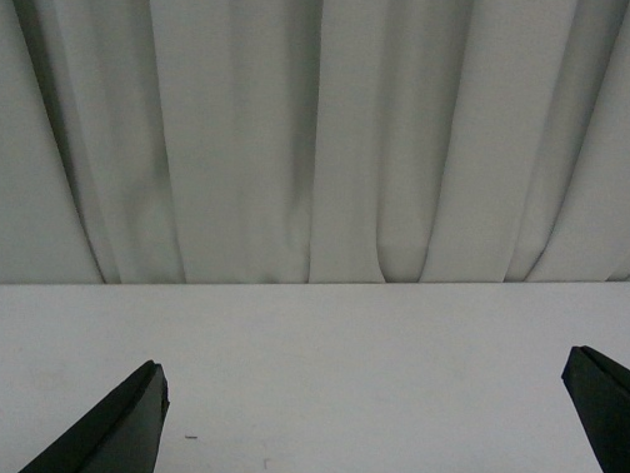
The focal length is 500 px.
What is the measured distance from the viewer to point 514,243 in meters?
0.556

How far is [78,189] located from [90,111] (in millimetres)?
102

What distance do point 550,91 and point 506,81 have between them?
41mm

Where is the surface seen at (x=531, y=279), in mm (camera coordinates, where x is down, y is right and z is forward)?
(52, 259, 597)

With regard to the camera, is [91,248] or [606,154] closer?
[606,154]

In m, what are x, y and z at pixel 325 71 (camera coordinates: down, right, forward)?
(-0.141, 0.009, 0.432)

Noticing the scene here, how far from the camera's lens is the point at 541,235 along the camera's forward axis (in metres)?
0.560

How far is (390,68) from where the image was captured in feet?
1.474

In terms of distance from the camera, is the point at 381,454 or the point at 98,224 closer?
the point at 381,454

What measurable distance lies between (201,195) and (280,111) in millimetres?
121

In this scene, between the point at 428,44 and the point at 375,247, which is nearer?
the point at 428,44

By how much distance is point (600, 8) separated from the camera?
432mm

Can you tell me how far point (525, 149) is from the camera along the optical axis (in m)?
0.480

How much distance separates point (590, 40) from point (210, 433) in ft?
1.549

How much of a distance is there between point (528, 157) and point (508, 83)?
0.080m

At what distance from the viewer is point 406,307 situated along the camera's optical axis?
1.838 feet

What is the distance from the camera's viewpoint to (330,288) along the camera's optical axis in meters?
0.590

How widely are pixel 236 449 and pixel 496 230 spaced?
1.136ft

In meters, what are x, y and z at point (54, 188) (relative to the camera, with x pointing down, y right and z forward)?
(-0.050, -0.271, 0.510)

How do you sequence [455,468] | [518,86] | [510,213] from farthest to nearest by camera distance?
1. [510,213]
2. [518,86]
3. [455,468]

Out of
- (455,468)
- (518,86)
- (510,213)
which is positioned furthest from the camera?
(510,213)

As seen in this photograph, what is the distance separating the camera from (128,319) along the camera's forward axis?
53.3 centimetres

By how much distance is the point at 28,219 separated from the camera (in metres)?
0.532
